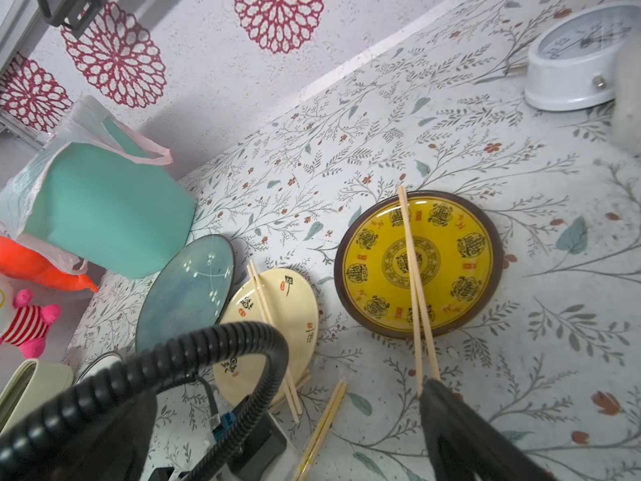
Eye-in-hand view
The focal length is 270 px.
is the yellow plate located at (366, 238) more right than the gripper fingers -> Yes.
What's the approach-axis offset to the yellow plate located at (366, 238) from the fingertips? I need it in millimetres. No need to be exact. -> 224
